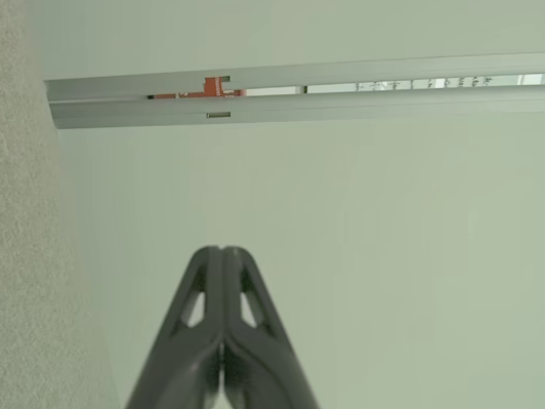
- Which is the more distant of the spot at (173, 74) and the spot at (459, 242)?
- The spot at (459, 242).
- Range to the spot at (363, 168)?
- About 788 mm.
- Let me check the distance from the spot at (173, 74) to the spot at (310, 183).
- About 267 mm.
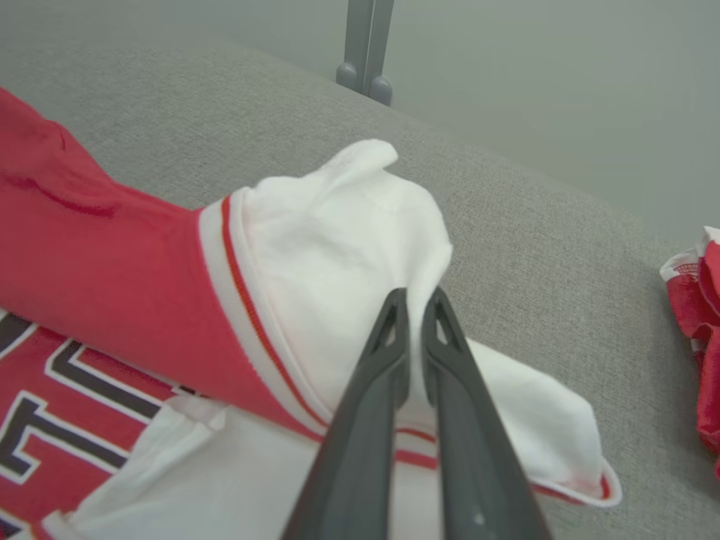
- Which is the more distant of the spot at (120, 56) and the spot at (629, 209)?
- The spot at (629, 209).
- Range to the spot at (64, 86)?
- About 271 mm.
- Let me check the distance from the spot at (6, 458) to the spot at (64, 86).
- About 249 mm.
